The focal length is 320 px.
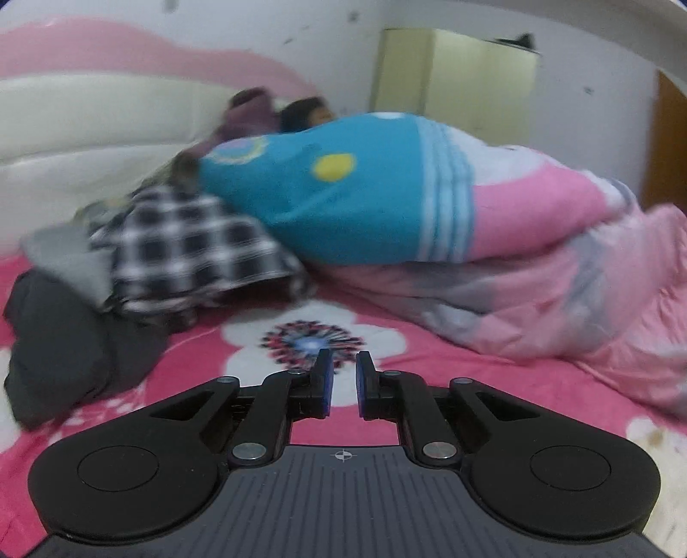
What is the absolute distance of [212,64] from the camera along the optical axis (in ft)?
2.537

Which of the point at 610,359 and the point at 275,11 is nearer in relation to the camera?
the point at 610,359

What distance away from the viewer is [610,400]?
0.353 metres

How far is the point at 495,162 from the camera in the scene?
1.588ft

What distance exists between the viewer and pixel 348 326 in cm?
47.2

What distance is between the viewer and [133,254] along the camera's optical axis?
1.114 feet

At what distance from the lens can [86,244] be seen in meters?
0.327

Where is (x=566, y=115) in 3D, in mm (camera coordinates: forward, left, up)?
(1639, -1554, 1177)

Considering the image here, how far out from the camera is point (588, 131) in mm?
1585

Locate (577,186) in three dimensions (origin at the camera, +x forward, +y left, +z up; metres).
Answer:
(0.457, -0.425, 0.176)

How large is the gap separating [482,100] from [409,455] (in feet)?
6.817

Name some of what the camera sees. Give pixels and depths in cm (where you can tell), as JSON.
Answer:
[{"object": "dark grey garment", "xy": [65, 344]}, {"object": "big quilt", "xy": [494, 258], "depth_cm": 47.3}, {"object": "pink flowered bedsheet", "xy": [458, 363], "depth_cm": 42.4}]

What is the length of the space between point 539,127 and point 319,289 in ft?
7.004

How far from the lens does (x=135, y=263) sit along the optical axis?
1.100 ft

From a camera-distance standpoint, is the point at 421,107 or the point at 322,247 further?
the point at 421,107

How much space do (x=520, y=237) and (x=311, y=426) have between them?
0.402m

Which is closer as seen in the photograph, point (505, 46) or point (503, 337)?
point (503, 337)

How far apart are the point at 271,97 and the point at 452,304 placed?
757mm
